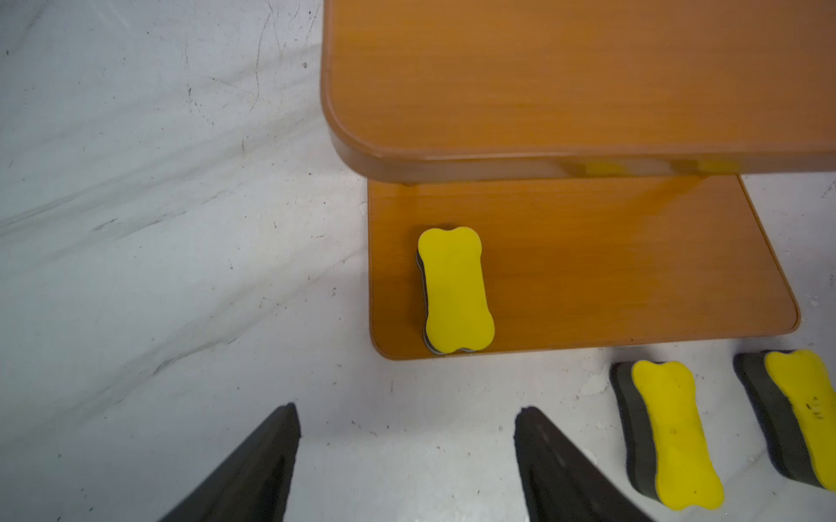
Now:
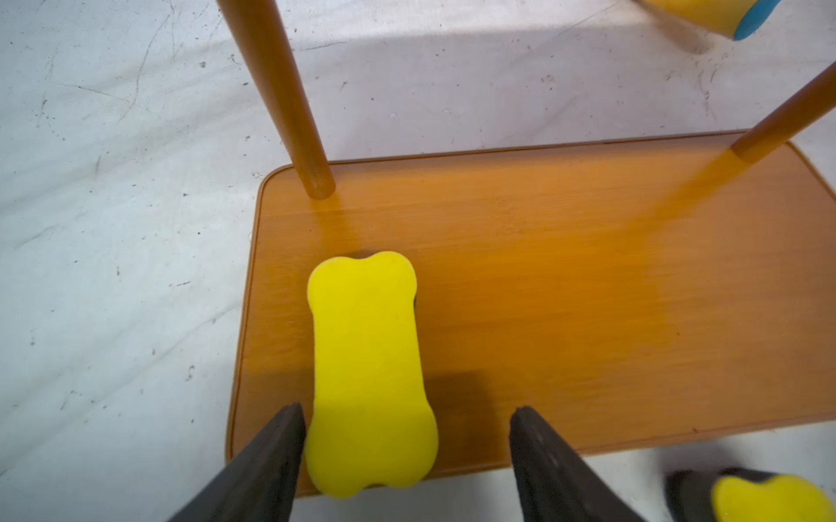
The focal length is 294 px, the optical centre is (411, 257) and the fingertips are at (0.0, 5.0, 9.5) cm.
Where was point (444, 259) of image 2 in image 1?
[492, 232]
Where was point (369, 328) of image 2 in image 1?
[456, 271]
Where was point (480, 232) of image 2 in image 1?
[516, 216]
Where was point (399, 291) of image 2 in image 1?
[471, 251]
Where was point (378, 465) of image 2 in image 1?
[464, 338]
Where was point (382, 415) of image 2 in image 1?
[465, 316]
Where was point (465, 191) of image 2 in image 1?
[507, 187]
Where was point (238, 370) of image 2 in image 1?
[370, 292]
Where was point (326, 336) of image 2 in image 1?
[432, 274]
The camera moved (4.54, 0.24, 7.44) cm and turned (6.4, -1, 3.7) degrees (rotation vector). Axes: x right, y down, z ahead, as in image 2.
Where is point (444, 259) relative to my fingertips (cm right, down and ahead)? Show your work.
Same point in image 1: (492, 232)
Lens distortion: small
Without the rotation = (492, 232) rotated by (-6.4, 1, -3.7) degrees = (496, 259)
Parallax in x = 496 − 444 = 52 px
Pixels from centre = 496 − 411 = 85 px
Depth = (focal length × move right − pixels from centre × move ahead) / parallax = (294 × 4.54 − 85 × 7.44) / 52 = (1334.76 − 632.4) / 52 = 702.36 / 52 = 13.5 cm
Right of the camera = (x − centre x) × depth / focal length = (444 − 411) × 13.5 / 294 = 1.5 cm
Down from the camera = (y − centre y) × depth / focal length = (259 − 257) × 13.5 / 294 = 0.1 cm
Offset = (right, down, depth) − fingertips = (1.5, 0.1, 13.5) − (0.0, 5.0, 9.5) = (1.5, -4.9, 4.0) cm
Between the fingers? no
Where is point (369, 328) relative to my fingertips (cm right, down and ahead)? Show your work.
Same point in image 1: (456, 271)
Lens distortion: small
Without the rotation = (456, 271) rotated by (-6.4, 1, -3.7) degrees = (464, 301)
Parallax in x = 464 − 369 = 95 px
Pixels from centre = 464 − 411 = 53 px
Depth = (focal length × move right − pixels from centre × move ahead) / parallax = (294 × 4.54 − 53 × 7.44) / 95 = (1334.76 − 394.32) / 95 = 940.44 / 95 = 9.9 cm
Right of the camera ≈ -1.4 cm
Down from the camera ≈ 2.2 cm
Offset = (right, down, depth) − fingertips = (-1.4, 2.2, 9.9) − (0.0, 5.0, 9.5) = (-1.4, -2.8, 0.4) cm
Between the fingers? no
